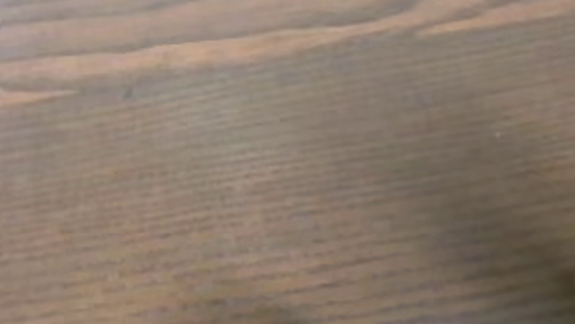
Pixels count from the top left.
(1) What's the spatial distance between pixel <355, 180> and pixel <172, 89>?
1. 5 cm 2. 2 cm 3. 3 cm 4. 9 cm
Solution: 4.
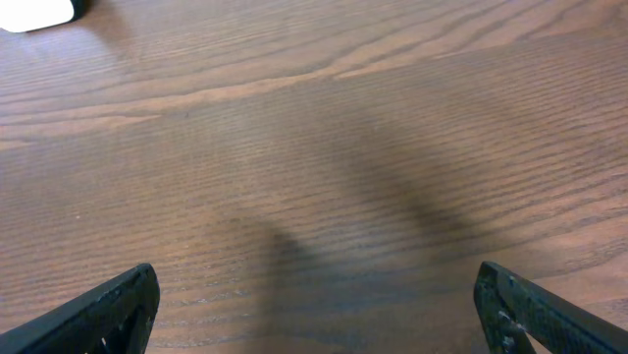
(2) What's the spatial distance between pixel <456, 146> and pixel <141, 175>?
1. 206 cm 2. 21 cm 3. 96 cm 4. 45 cm
Solution: 2.
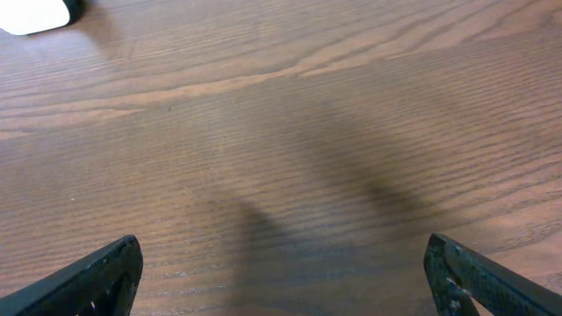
(3) What's the spatial distance between pixel <217, 183> and pixel <319, 87>?
1. 12 cm 2. 7 cm 3. 4 cm
Solution: 1.
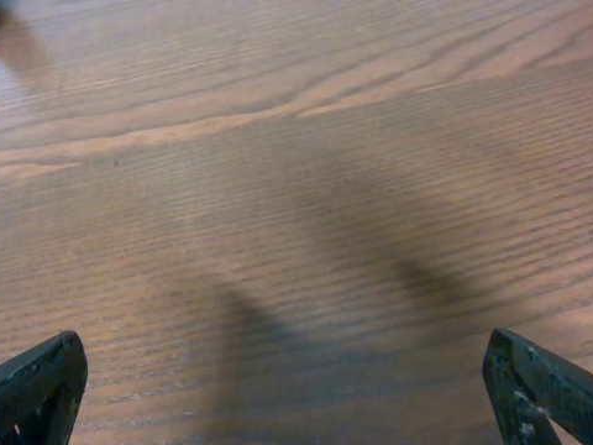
(4) What's the spatial distance between pixel <132, 236> and pixel <463, 113>?
1. 6 cm 2. 13 cm 3. 9 cm 4. 20 cm
Solution: 4.
